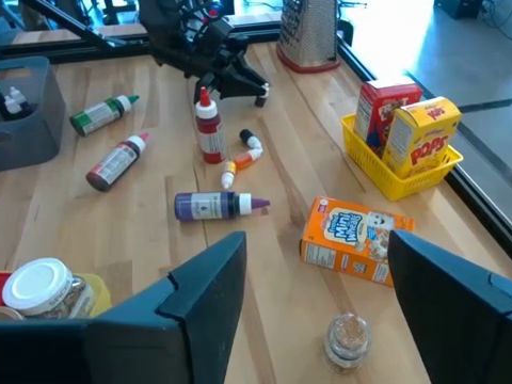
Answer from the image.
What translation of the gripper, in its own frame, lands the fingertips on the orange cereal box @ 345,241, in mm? 48 to the right, 137 down, 248 forward
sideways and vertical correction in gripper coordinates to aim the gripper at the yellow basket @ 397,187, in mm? 128 to the right, 105 down
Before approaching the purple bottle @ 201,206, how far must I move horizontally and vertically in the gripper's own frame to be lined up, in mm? 125 to the left, 118 down
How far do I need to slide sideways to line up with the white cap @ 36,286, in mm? 213 to the left
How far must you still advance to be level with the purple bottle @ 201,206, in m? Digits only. 0.303
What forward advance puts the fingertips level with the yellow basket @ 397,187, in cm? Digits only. 33.6
